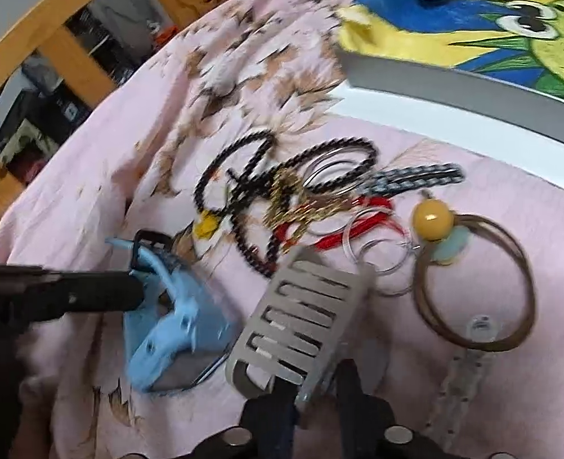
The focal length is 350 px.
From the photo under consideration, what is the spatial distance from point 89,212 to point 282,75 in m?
0.218

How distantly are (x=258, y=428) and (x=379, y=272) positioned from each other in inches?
3.51

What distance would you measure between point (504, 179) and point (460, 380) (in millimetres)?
101

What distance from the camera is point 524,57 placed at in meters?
0.182

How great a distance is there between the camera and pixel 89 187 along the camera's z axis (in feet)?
1.107

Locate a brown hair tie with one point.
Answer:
(477, 283)

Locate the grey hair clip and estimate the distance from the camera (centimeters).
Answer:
(300, 321), 10.4 centimeters

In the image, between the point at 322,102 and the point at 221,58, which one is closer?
the point at 322,102

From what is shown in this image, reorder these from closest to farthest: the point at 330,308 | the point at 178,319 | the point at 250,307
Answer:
the point at 330,308 → the point at 178,319 → the point at 250,307

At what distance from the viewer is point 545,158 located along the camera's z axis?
13.9cm

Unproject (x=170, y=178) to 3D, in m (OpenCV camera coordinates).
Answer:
(-0.087, -0.041, 0.261)

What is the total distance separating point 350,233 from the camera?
16.1cm

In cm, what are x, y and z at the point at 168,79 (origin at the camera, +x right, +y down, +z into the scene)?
(-13.5, -18.0, 36.7)

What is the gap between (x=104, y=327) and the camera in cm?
19.7

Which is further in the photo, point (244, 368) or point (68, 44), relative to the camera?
point (68, 44)

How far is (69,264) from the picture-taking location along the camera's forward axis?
26.8 cm

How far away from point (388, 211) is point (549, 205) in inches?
3.16

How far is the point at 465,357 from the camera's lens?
4.28 inches

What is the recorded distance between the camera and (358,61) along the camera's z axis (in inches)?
8.31
